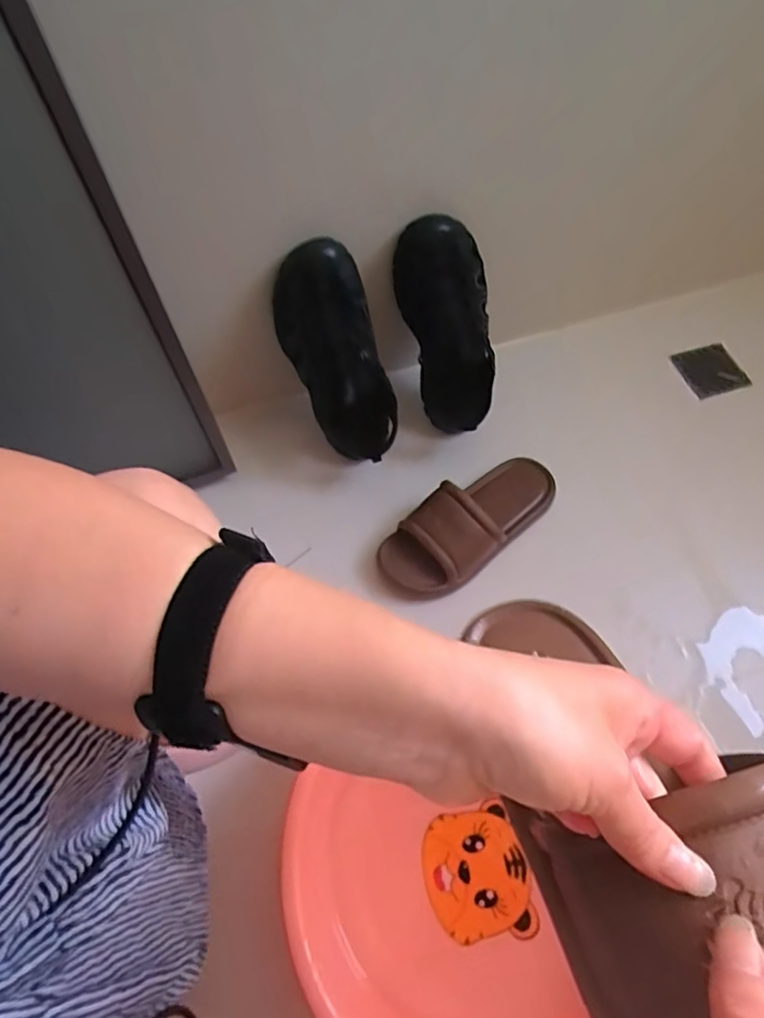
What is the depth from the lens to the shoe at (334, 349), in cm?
72.6
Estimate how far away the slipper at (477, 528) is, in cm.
78.4
